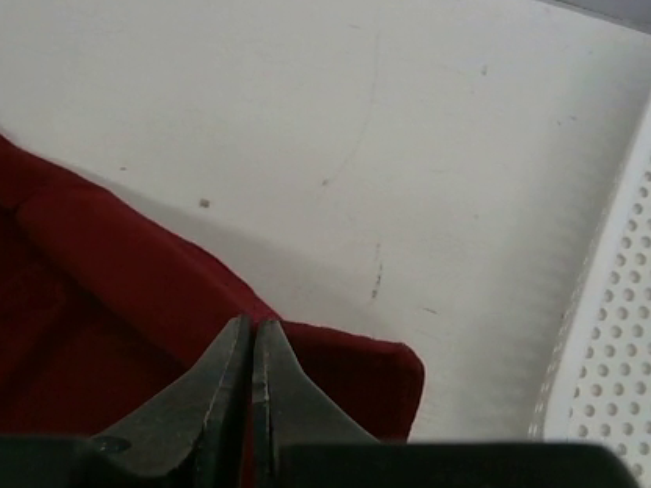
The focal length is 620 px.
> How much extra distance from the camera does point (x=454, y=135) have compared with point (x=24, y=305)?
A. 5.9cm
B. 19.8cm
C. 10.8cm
A
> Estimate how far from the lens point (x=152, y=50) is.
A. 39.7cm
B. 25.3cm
A
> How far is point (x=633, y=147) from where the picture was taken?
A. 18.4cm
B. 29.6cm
B
